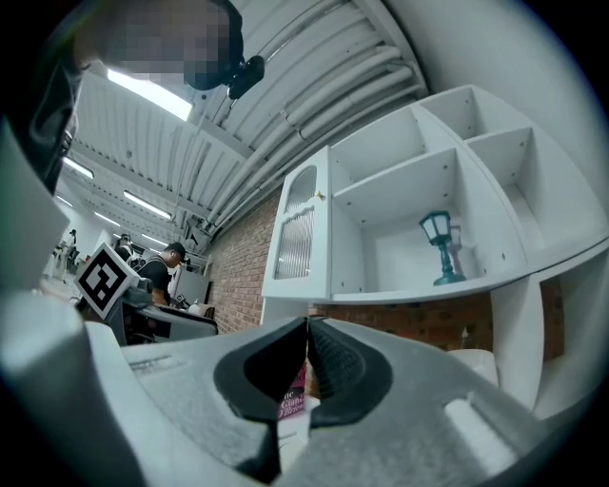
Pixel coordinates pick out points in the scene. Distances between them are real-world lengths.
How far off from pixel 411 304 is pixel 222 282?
2.127 meters

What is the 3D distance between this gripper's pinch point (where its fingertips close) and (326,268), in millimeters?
256

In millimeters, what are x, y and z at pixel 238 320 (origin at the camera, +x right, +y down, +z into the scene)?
(-633, 731, 1190)

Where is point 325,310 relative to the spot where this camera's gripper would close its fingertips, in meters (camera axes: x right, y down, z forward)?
(0.107, 0.282, 0.559)

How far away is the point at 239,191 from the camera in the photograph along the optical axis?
177.9cm

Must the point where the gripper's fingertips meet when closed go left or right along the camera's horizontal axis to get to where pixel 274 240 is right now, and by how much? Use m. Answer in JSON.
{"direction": "left", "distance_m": 0.124}

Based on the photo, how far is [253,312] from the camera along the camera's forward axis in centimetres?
106.9

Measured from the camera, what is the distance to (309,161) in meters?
0.657

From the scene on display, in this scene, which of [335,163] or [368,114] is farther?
[368,114]

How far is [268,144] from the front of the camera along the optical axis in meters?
1.162

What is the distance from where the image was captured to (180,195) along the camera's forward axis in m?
2.418

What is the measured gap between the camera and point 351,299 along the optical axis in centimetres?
30.0

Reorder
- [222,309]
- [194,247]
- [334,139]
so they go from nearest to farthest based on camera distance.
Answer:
[334,139] → [222,309] → [194,247]

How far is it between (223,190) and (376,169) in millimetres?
2549

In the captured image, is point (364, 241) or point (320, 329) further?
point (364, 241)

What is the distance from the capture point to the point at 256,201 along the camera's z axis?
193.9 cm

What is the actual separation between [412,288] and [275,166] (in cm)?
161.8

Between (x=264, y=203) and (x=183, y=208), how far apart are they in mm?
2224

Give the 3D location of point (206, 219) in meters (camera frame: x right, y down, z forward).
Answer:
(-1.927, -0.460, 2.477)

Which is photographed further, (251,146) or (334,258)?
(251,146)

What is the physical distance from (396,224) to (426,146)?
14.99 inches

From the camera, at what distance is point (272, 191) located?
1.749 m

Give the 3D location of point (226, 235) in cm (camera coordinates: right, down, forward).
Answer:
(-150.1, -13.9, 254.8)

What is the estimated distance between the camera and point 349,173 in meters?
0.700

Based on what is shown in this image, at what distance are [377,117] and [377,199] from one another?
3.513 ft

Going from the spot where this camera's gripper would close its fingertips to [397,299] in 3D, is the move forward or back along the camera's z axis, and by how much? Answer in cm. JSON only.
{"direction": "forward", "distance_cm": 13.1}

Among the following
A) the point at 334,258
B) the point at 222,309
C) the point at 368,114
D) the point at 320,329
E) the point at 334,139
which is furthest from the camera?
the point at 222,309
